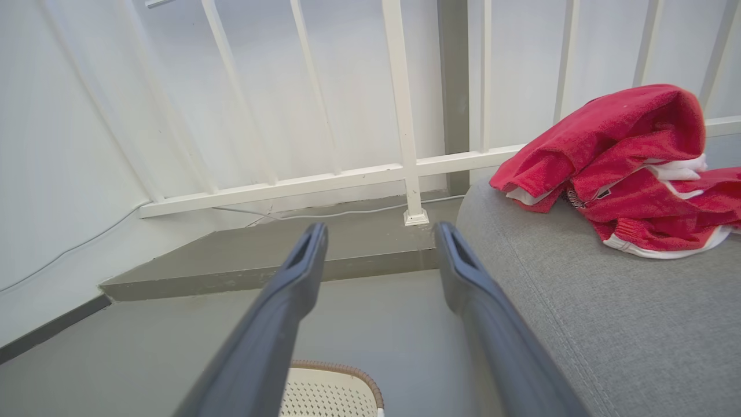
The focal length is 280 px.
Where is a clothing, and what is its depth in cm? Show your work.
Location: (618, 155)
Edge pixels: (574, 112), (669, 258)
Size in pixels = sqrt((669 - 574)**2 + (258 - 112)**2) = 174 px
Physical size ~ 16.6 cm
Depth = focal length * physical size / size in pixels = 280 * 16.6 / 174 = 26.7 cm
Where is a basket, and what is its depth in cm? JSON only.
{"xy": [333, 390], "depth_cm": 45.5}
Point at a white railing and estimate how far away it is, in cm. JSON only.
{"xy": [487, 157], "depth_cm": 75.7}
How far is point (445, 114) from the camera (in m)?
0.913
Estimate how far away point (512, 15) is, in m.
0.805
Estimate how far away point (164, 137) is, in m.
0.863
